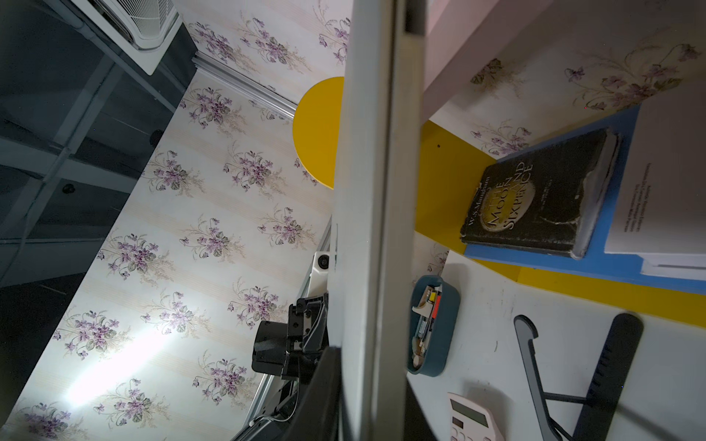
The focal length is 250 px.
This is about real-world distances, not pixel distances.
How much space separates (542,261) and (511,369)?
25.0cm

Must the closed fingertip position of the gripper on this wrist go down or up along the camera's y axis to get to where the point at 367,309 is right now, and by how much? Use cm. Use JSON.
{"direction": "up", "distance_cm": 3.3}

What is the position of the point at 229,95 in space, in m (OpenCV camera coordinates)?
(-0.388, -0.357, 0.763)

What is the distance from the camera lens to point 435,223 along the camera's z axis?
1.586 feet

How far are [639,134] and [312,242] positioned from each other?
2.330 feet

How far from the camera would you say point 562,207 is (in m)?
0.30

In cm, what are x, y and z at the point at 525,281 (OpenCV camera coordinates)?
(33.8, 11.6, 49.0)

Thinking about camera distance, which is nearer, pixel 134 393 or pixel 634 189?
pixel 634 189

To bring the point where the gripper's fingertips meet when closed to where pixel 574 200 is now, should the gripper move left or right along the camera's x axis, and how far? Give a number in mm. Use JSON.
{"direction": "right", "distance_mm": 259}

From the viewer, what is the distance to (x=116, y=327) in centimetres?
67.7

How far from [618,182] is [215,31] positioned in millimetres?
825

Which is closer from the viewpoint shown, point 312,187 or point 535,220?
point 535,220

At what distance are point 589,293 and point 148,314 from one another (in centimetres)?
100.4

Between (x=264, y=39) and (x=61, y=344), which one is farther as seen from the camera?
(x=61, y=344)

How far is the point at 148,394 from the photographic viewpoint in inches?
26.99

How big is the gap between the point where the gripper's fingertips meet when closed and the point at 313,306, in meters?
0.26

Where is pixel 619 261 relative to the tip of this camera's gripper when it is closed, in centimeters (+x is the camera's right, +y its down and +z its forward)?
(26.2, -1.1, 15.0)

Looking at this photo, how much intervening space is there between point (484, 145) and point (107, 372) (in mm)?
1118

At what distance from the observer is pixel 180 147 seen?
73.0cm

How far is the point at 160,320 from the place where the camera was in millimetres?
700

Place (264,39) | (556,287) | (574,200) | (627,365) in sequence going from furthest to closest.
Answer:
(264,39) → (556,287) → (627,365) → (574,200)

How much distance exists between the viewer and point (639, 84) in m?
0.32

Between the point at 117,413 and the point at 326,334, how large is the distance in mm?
789

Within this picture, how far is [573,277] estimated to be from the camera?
0.41m

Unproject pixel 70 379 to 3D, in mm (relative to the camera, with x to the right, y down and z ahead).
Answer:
(-751, 395, 652)

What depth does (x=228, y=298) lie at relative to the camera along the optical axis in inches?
29.07

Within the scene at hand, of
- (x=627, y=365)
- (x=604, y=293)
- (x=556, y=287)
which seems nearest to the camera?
(x=627, y=365)
